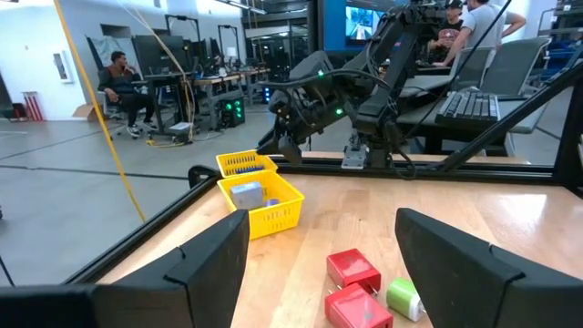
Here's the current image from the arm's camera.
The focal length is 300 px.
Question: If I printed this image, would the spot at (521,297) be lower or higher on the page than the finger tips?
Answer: Lower

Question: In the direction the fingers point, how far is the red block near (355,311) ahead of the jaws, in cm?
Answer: 13.0 centimeters

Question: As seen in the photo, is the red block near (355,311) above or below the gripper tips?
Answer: Below

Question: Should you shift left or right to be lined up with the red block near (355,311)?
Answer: Right

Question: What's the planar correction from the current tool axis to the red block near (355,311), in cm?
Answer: 5.1 centimeters to the right / 18.0 centimeters down

